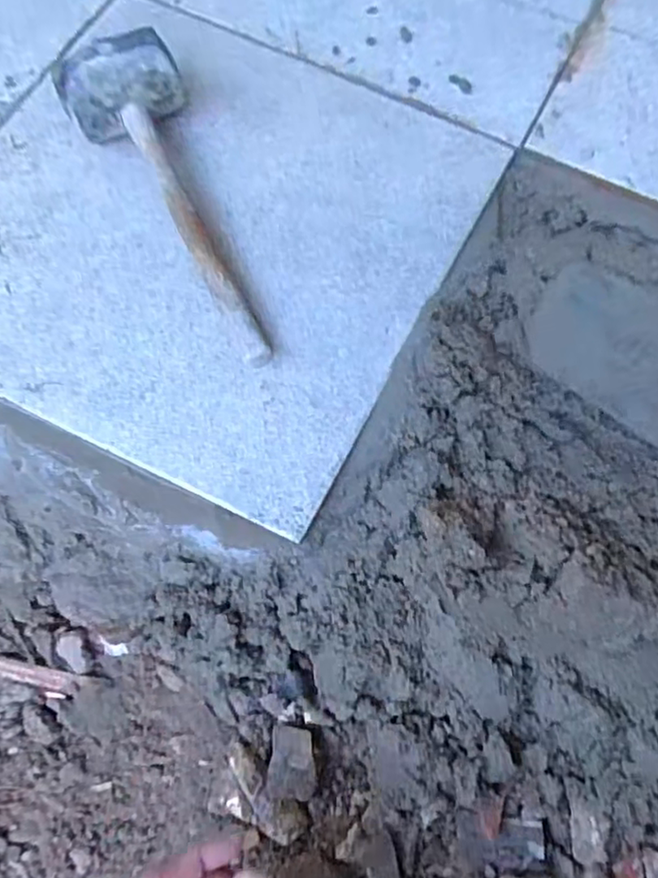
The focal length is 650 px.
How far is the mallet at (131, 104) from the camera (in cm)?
50.0
